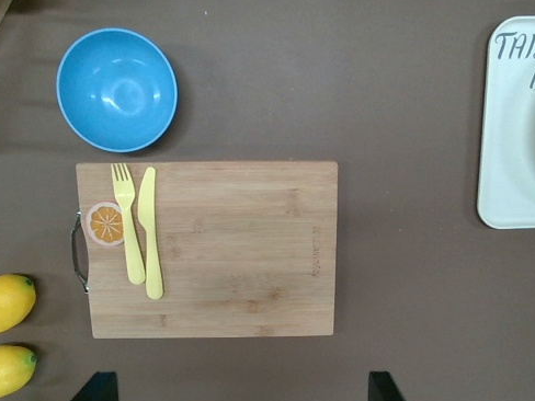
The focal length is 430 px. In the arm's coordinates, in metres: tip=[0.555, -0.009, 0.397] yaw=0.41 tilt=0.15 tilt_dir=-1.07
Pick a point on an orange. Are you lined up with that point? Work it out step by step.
Orange: at (103, 221)
Spot straight below the gripper: (258, 199)
Offset right in the image ≈ -0.198 m
Offset up in the image ≈ -0.024 m
Image right, in the arm's axes = (cos(yaw), sin(yaw)) = (cos(0.41), sin(0.41)) = (0.917, 0.399)
Image up, in the arm's axes = (-sin(yaw), cos(yaw)) = (-0.399, 0.917)
Move = offset right × image right + offset up × image up = -0.198 × (0.917, 0.399) + (-0.024) × (-0.399, 0.917) = (-0.172, -0.101) m
Goal = tip + move = (0.555, -0.009) + (-0.172, -0.101) = (0.383, -0.110) m
Distance to move = √((-0.172)² + (-0.101)²) = 0.199 m
Lined up (within 0.02 m)? 0.199 ≥ 0.02, so no
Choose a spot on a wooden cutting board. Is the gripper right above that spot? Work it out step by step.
Wooden cutting board: at (247, 227)
Spot straight below the gripper: (258, 199)
Offset right in the image ≈ -0.016 m
Offset up in the image ≈ -0.036 m
Image right, in the arm's axes = (cos(yaw), sin(yaw)) = (cos(0.41), sin(0.41)) = (0.917, 0.399)
Image up, in the arm's axes = (-sin(yaw), cos(yaw)) = (-0.399, 0.917)
Move = offset right × image right + offset up × image up = -0.016 × (0.917, 0.399) + (-0.036) × (-0.399, 0.917) = (0.000, -0.039) m
Goal = tip + move = (0.555, -0.009) + (0.000, -0.039) = (0.555, -0.048) m
Distance to move = √(0.000² + (-0.039)²) = 0.039 m
Lined up (within 0.02 m)? 0.039 ≥ 0.02, so no
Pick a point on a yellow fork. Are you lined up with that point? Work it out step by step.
Yellow fork: at (125, 193)
Spot straight below the gripper: (258, 199)
Offset right in the image ≈ -0.167 m
Offset up in the image ≈ 0.013 m
Image right, in the arm's axes = (cos(yaw), sin(yaw)) = (cos(0.41), sin(0.41)) = (0.917, 0.399)
Image up, in the arm's axes = (-sin(yaw), cos(yaw)) = (-0.399, 0.917)
Move = offset right × image right + offset up × image up = -0.167 × (0.917, 0.399) + 0.013 × (-0.399, 0.917) = (-0.158, -0.055) m
Goal = tip + move = (0.555, -0.009) + (-0.158, -0.055) = (0.397, -0.064) m
Distance to move = √((-0.158)² + (-0.055)²) = 0.167 m
Lined up (within 0.02 m)? 0.167 ≥ 0.02, so no
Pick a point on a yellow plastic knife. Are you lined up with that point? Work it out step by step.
Yellow plastic knife: at (147, 194)
Spot straight below the gripper: (258, 199)
Offset right in the image ≈ -0.139 m
Offset up in the image ≈ 0.010 m
Image right, in the arm's axes = (cos(yaw), sin(yaw)) = (cos(0.41), sin(0.41)) = (0.917, 0.399)
Image up, in the arm's axes = (-sin(yaw), cos(yaw)) = (-0.399, 0.917)
Move = offset right × image right + offset up × image up = -0.139 × (0.917, 0.399) + 0.010 × (-0.399, 0.917) = (-0.131, -0.046) m
Goal = tip + move = (0.555, -0.009) + (-0.131, -0.046) = (0.424, -0.055) m
Distance to move = √((-0.131)² + (-0.046)²) = 0.139 m
Lined up (within 0.02 m)? 0.139 ≥ 0.02, so no
